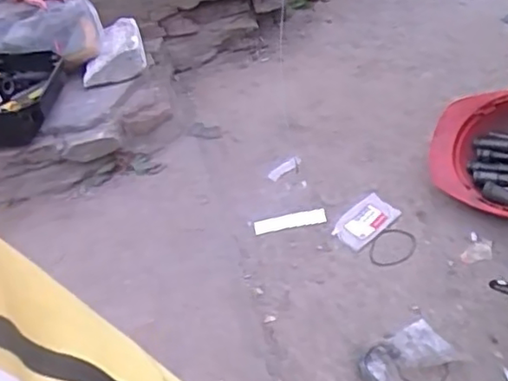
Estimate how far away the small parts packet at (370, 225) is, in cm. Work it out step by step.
Opposite edges: (341, 241), (387, 203)
Physical span: about 10.9 cm
Span in pixels = sqrt((387 - 341)^2 + (241 - 203)^2) = 60 px
Focal length: about 610 px
Depth = focal length * physical span / span in pixels = 610 * 10.9 / 60 = 110.8 cm
